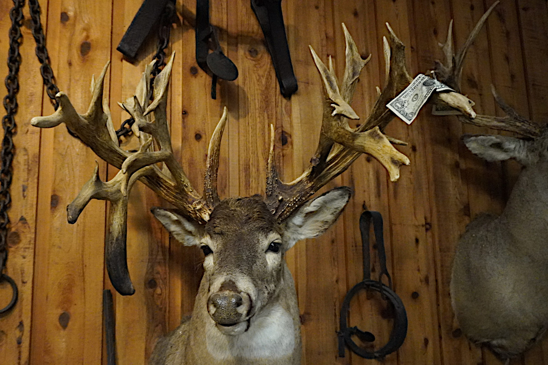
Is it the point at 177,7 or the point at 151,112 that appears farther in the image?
the point at 177,7

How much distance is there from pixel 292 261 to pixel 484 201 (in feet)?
4.58

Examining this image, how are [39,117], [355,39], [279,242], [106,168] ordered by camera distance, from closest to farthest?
[39,117], [279,242], [106,168], [355,39]

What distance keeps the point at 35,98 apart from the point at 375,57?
78.6 inches

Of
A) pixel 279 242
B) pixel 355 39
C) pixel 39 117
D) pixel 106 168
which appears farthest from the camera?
pixel 355 39

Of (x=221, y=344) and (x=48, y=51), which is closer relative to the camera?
(x=221, y=344)

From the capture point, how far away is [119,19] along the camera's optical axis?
2568 mm

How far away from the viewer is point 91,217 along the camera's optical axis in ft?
7.55

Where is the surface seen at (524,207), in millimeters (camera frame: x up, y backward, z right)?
(-140, -2635, 1408)

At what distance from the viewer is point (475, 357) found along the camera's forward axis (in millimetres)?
2801

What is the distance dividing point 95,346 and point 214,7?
1.94m

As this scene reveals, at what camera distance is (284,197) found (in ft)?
6.64

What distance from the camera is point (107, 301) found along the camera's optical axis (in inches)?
86.7

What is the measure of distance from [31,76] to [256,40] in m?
1.24

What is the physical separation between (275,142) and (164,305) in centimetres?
107

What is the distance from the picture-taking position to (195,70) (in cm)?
262

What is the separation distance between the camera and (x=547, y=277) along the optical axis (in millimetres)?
2562

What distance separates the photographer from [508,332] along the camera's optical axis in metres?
2.65

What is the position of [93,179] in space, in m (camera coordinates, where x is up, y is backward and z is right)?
(0.01, -1.77, -0.68)

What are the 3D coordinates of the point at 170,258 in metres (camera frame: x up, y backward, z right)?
(-0.38, -2.37, -0.52)

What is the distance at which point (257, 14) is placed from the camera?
108 inches

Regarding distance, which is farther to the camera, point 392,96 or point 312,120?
point 312,120

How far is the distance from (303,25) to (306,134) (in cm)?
73
